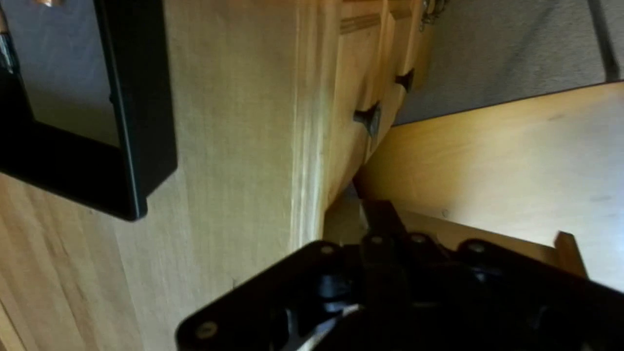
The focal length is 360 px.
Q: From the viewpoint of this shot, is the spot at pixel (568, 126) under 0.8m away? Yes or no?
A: Yes.
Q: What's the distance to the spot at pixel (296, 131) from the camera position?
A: I'd say 0.202m.
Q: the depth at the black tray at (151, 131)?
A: About 0.217m.
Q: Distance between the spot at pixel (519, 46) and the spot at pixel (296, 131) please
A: 0.757m or so.
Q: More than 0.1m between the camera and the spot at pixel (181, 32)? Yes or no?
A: Yes.
